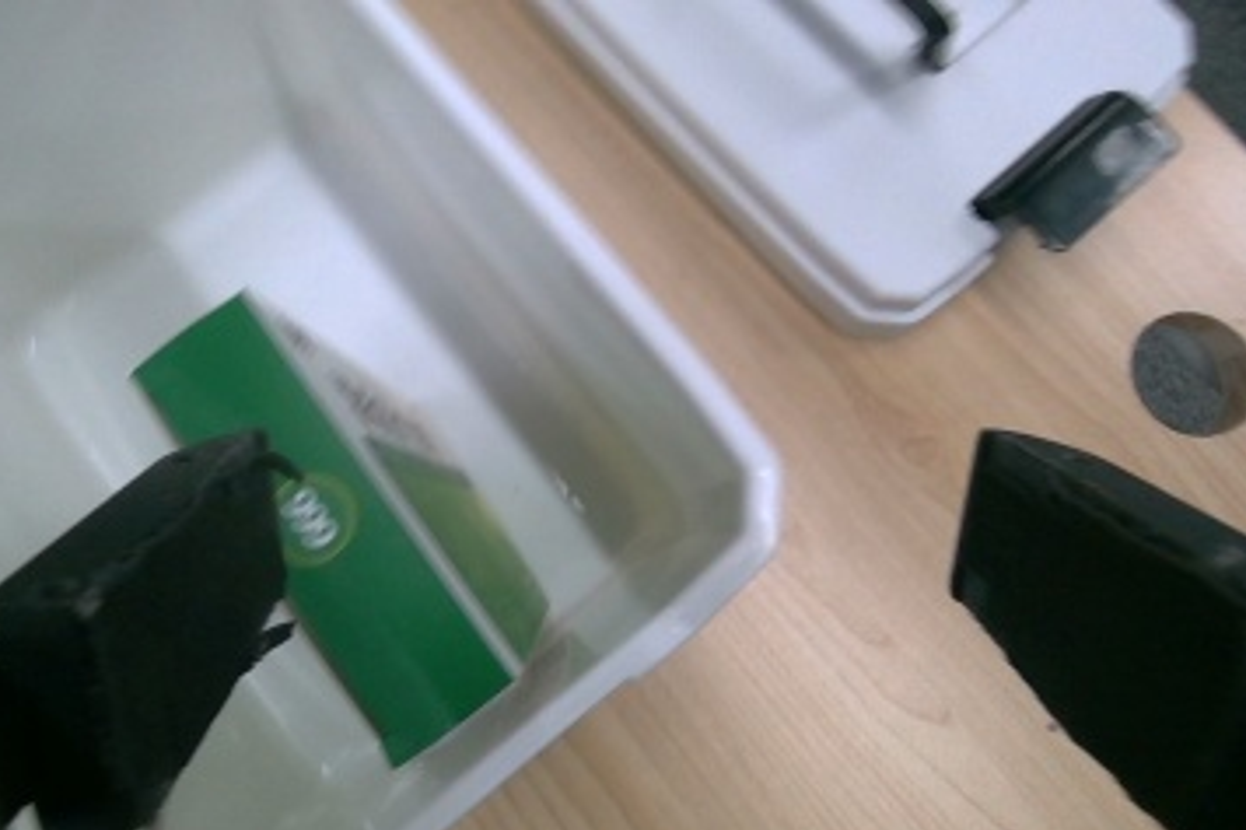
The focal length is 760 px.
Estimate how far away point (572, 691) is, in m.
0.15
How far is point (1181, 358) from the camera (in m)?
0.29
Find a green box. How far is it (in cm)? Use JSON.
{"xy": [341, 541], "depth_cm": 14.1}
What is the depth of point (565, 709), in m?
0.15
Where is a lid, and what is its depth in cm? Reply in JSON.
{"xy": [866, 159], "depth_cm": 27.6}
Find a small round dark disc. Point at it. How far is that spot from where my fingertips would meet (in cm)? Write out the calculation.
Where the fingertips would meet: pixel (615, 464), depth ≈ 11.2 cm
Small round dark disc: pixel (1195, 372), depth ≈ 29.2 cm
Forward = object depth - fingertip depth = 29.2 - 11.2 = 18.0 cm
Right of the fingertips ≈ 23.9 cm
Down from the fingertips ≈ -2.4 cm
Total distance = √(forward² + right² + down²) = √(18.0² + 23.9² + (-2.4)²) = 30.0 cm
